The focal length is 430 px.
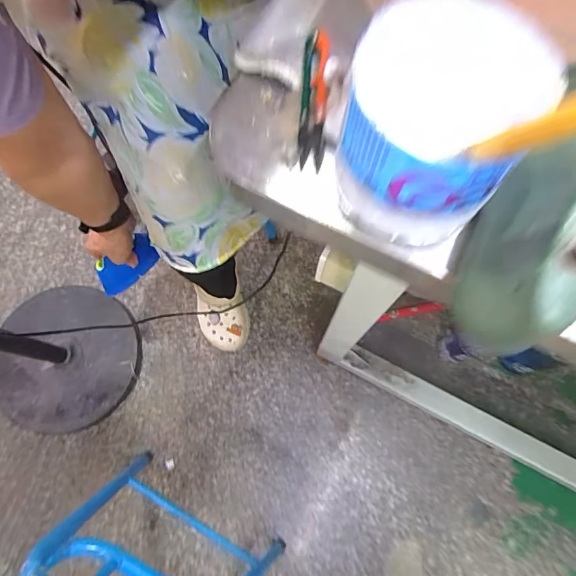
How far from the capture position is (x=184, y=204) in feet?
1.472

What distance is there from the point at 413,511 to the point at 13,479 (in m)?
0.851

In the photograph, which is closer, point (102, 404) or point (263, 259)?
point (102, 404)

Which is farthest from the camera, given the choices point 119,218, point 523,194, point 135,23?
point 119,218

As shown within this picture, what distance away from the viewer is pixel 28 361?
0.962 meters

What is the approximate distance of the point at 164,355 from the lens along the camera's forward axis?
98.9 cm

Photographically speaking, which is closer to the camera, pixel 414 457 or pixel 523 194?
pixel 523 194

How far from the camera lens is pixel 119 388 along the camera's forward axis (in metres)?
0.926

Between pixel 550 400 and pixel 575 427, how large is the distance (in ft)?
0.231

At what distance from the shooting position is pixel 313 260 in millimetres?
1029

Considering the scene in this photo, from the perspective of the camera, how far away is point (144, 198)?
462 mm

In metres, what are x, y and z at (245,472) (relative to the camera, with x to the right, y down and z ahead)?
(-0.090, 0.396, 0.914)

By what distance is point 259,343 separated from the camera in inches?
38.93

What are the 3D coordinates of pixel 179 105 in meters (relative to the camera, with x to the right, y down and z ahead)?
(-0.107, -0.180, 0.422)

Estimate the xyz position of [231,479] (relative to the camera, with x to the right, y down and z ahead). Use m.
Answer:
(-0.120, 0.409, 0.910)

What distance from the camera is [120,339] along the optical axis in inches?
37.86

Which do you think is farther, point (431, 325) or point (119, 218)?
point (431, 325)

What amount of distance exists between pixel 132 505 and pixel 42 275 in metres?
0.584

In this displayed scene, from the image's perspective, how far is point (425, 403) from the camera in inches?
33.61

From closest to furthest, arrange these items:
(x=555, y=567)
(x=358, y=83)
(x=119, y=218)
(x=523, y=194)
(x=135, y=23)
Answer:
(x=358, y=83)
(x=523, y=194)
(x=135, y=23)
(x=119, y=218)
(x=555, y=567)

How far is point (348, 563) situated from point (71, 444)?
0.636m

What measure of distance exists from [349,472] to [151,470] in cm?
42.4

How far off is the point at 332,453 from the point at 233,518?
24.5 cm
